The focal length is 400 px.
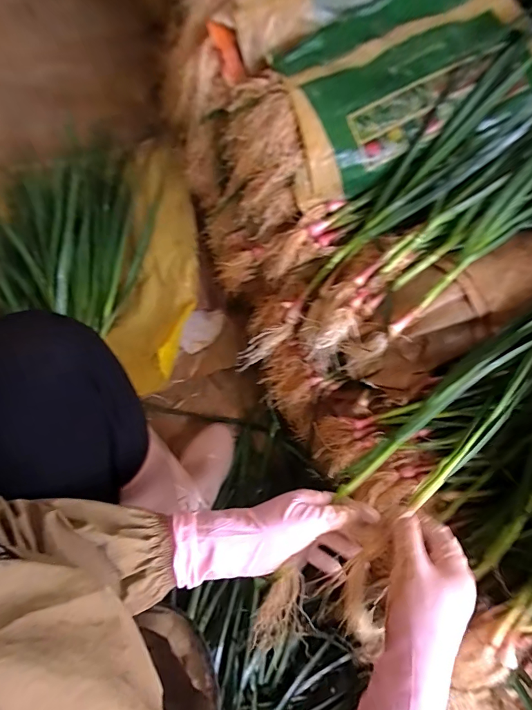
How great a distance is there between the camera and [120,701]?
207 mm

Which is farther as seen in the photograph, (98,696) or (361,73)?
(361,73)

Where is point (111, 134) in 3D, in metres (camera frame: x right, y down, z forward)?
(-0.446, -0.636, 1.223)

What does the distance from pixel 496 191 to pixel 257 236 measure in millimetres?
359

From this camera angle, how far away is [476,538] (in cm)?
45.4

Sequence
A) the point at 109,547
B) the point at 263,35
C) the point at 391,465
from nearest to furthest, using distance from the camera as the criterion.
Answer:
1. the point at 109,547
2. the point at 391,465
3. the point at 263,35

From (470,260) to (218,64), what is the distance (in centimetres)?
52.1

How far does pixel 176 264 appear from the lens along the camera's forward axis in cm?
81.2

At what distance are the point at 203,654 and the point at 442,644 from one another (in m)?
0.284

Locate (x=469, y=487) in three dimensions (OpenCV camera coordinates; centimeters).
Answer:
(26.2, 17.2, 48.3)

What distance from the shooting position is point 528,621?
0.375 m

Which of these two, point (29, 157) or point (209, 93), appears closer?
point (209, 93)

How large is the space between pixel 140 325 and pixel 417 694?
0.717 meters

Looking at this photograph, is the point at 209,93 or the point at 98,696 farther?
the point at 209,93

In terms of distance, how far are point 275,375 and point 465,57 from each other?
0.545m

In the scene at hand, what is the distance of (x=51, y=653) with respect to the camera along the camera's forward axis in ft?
0.650

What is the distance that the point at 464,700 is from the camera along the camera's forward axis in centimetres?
39.2

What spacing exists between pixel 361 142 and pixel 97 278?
1.937 ft

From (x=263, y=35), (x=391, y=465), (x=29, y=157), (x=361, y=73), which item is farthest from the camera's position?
(x=29, y=157)

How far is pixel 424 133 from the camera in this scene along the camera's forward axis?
1.887 feet

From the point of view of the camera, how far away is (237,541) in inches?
13.31

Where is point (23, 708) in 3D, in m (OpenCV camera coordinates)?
(-0.108, 0.159, 0.176)

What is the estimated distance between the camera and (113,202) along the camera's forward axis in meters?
0.871
